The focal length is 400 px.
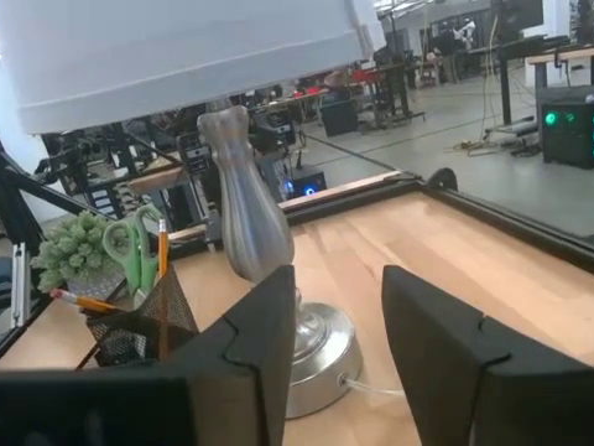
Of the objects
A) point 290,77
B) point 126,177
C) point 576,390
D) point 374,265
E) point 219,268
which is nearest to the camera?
point 576,390

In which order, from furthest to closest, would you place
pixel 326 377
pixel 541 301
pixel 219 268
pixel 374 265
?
pixel 219 268 > pixel 374 265 > pixel 541 301 > pixel 326 377

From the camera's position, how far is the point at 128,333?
40.5 cm

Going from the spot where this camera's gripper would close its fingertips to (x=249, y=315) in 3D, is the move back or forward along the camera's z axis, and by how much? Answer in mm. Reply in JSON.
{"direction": "back", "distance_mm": 34}

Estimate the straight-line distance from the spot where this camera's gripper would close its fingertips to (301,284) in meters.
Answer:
0.444

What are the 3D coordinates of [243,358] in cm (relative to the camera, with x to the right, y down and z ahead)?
(-0.8, 2.0, 6.0)

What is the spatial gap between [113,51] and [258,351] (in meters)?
0.174

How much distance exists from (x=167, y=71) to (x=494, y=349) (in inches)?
6.84

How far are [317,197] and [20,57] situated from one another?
0.680 meters

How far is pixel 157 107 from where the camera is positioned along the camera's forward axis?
0.186 meters

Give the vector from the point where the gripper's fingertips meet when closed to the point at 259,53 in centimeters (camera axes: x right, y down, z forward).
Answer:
(-3.0, -9.6, 7.6)

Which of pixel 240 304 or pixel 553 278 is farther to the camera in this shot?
pixel 553 278

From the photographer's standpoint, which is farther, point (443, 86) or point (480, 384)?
point (443, 86)

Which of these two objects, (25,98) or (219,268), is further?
(219,268)

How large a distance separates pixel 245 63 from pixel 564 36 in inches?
140.50

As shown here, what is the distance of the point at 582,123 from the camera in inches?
104.09

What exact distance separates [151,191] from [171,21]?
1821 millimetres

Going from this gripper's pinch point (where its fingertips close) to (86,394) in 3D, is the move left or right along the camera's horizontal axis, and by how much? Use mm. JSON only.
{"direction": "left", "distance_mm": 30}

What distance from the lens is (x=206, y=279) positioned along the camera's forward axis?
0.645m

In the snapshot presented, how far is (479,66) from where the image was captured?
4.232 meters

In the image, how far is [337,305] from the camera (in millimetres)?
478

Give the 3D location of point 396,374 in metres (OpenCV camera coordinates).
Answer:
(0.086, 0.131, 0.346)

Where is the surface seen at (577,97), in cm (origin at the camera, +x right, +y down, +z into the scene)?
(193.2, -86.6, 270.1)

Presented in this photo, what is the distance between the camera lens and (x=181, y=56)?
181mm

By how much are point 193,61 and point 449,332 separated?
6.39 inches

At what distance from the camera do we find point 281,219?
12.86 inches

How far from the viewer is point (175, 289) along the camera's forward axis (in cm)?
43.7
